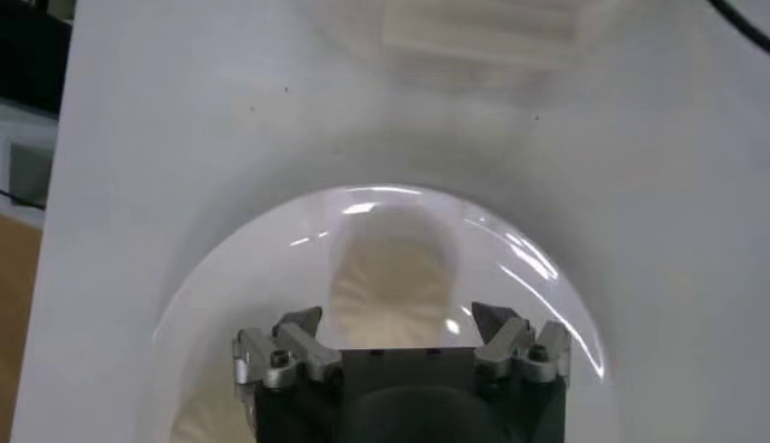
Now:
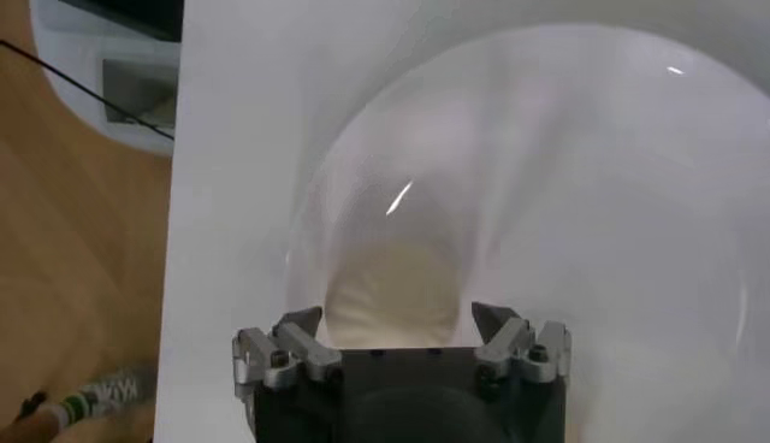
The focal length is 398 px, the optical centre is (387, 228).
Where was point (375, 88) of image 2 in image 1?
[232, 225]
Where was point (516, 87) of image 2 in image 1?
[348, 229]
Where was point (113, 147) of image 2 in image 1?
[22, 225]
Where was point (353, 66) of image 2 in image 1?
[212, 207]
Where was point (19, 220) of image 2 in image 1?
out of view
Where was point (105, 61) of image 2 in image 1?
[13, 146]
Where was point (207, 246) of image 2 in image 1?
[65, 375]
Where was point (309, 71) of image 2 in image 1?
[172, 210]
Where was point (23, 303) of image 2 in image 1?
out of view
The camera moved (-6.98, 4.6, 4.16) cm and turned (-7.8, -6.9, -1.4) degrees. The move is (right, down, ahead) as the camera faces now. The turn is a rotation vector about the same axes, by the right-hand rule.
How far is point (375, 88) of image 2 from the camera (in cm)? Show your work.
In image 1: (232, 225)
Lens distortion: small
Without the rotation = (232, 225) rotated by (7.8, 6.9, 1.4) degrees = (284, 168)
Shift in x = 284 − 375 = -91 px
Pixels from centre = 284 − 387 = -103 px
Depth = (focal length × move right − pixels from centre × move ahead) / shift = (398 × (-6.98) − (-103) × 4.16) / (-91) = (-2778.04 − (-428.48)) / (-91) = -2349.56 / (-91) = 25.8 cm
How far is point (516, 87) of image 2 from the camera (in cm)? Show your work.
In image 1: (348, 229)
Lens distortion: small
Without the rotation = (348, 229) rotated by (7.8, 6.9, 1.4) degrees = (397, 174)
Shift in x = 397 − 516 = -119 px
Pixels from centre = 397 − 387 = 10 px
Depth = (focal length × move right − pixels from centre × move ahead) / shift = (398 × (-6.98) − 10 × 4.16) / (-119) = (-2778.04 − 41.6) / (-119) = -2819.64 / (-119) = 23.7 cm
